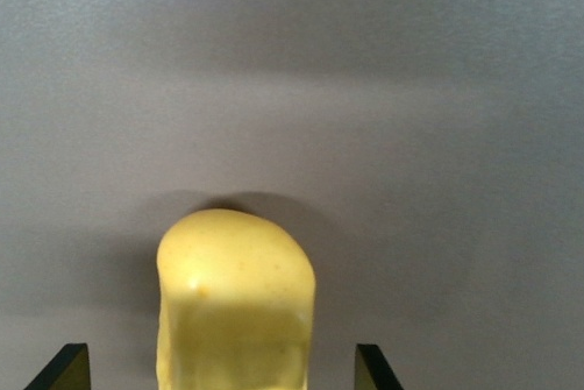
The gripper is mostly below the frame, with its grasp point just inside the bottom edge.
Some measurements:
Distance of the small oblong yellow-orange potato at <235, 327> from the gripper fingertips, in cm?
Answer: I estimate 5.2 cm.
